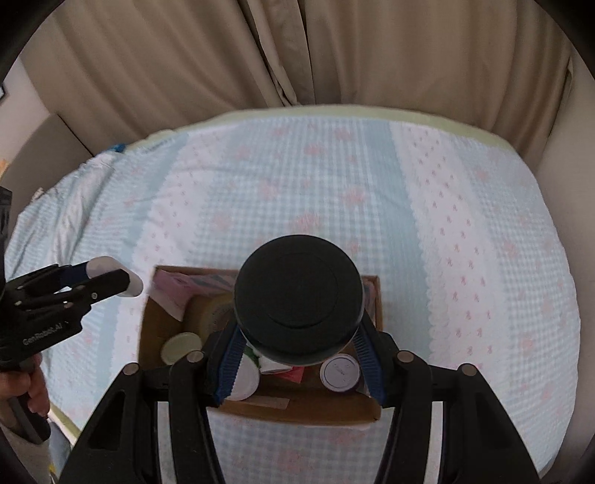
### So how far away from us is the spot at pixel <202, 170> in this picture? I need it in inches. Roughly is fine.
That's 20 in.

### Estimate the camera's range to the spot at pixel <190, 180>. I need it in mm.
The depth is 495 mm.

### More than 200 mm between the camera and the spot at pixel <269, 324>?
No.

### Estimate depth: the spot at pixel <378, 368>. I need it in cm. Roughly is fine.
Approximately 7 cm.

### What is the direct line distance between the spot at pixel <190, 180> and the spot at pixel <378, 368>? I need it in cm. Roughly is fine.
Estimated: 56 cm.

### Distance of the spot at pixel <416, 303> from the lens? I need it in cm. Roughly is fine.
Maybe 32 cm.

